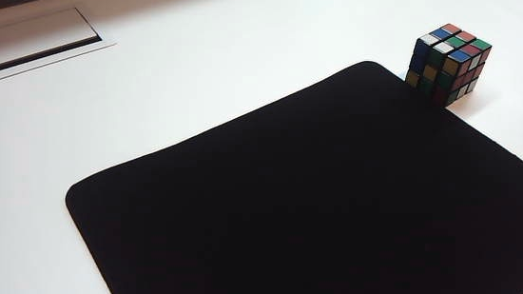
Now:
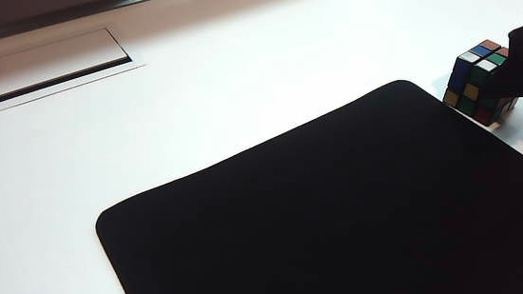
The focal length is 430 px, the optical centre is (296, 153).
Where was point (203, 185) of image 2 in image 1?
[172, 160]
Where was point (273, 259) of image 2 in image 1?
[237, 228]
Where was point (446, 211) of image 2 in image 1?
[401, 184]
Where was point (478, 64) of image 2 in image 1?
[436, 46]
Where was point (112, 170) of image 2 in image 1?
[82, 147]
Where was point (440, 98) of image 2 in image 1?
[403, 79]
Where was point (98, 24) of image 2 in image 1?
[69, 3]
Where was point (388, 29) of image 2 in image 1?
[356, 13]
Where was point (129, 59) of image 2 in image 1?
[99, 38]
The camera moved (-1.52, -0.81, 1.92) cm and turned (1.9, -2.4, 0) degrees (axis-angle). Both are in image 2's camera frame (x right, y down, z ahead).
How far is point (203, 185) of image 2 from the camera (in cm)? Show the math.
Same point in image 1: (172, 160)
Lens distortion: small
Corrected for the turn = (172, 160) rotated by (-1.9, 2.4, 0) degrees = (191, 174)
Disparity in x = 191 - 203 = -12 px
Pixels from centre = 191 - 296 = -105 px
Depth = (focal length × move right - pixels from centre × move ahead) / disparity = (430 × (-1.52) - (-105) × 1.92) / (-12) = (-653.6 - (-201.6)) / (-12) = -452 / (-12) = 37.7 cm
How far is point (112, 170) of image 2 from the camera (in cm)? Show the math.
Same point in image 1: (82, 147)
Lens distortion: small
Corrected for the turn = (82, 147) rotated by (-1.9, 2.4, 0) degrees = (104, 161)
Disparity in y = 161 - 170 = -9 px, too small to triangulate
Depth ≈ 39.9 cm
